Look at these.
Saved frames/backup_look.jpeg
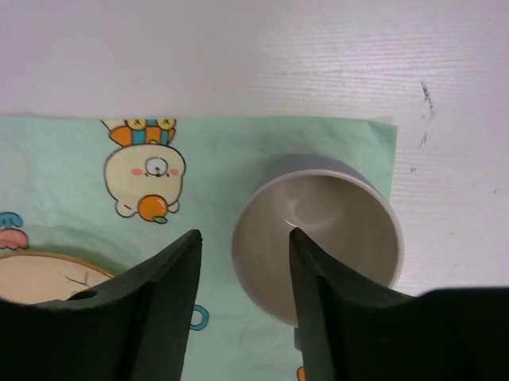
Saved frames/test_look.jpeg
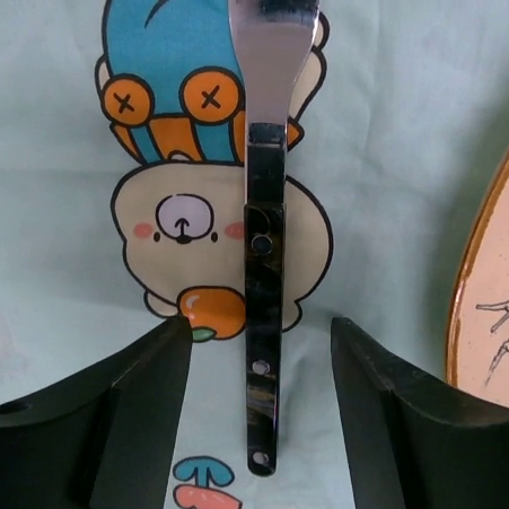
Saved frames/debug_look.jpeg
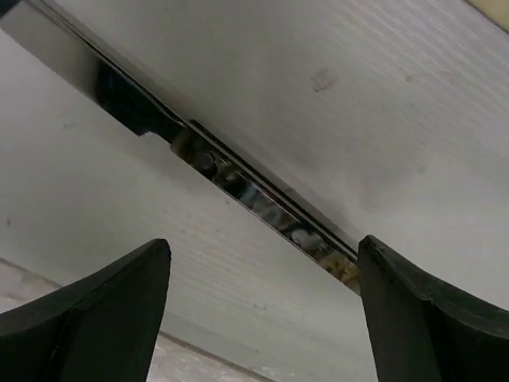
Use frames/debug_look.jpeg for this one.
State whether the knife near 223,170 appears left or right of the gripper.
Left
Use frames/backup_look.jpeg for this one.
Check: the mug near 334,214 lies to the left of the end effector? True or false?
False
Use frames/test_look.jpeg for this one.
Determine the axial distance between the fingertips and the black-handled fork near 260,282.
~0.006 m
